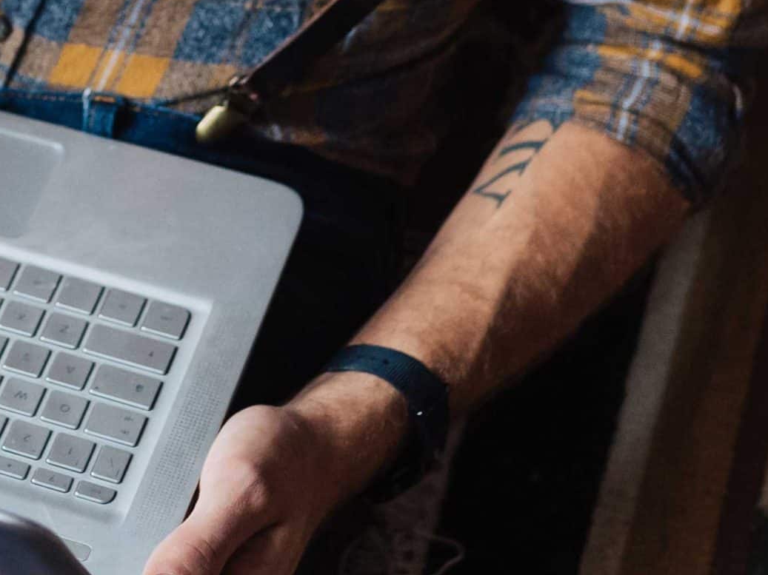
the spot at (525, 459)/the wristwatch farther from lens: The spot at (525, 459).
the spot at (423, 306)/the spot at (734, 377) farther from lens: The spot at (734, 377).
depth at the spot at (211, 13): 97.3 cm.
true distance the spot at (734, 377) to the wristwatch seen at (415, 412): 36.2 cm.
